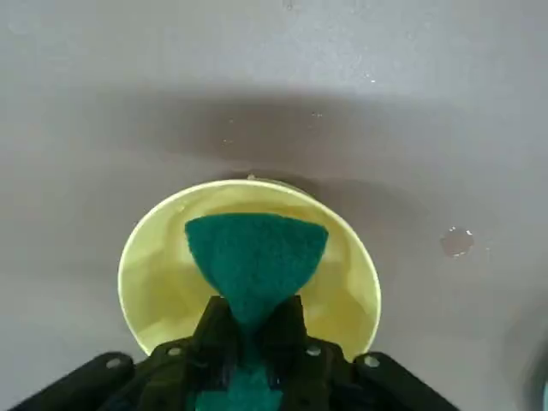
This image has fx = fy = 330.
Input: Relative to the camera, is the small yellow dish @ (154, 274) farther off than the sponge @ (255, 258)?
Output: yes
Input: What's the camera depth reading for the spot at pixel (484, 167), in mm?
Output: It's about 166 mm away.
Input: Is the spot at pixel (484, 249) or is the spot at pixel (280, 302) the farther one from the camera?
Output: That's the spot at pixel (484, 249).
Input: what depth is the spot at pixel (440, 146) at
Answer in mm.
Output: Close to 164 mm.
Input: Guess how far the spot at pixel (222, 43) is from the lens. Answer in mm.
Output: Maybe 156 mm.
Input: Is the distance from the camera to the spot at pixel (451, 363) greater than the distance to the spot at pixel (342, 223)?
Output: yes
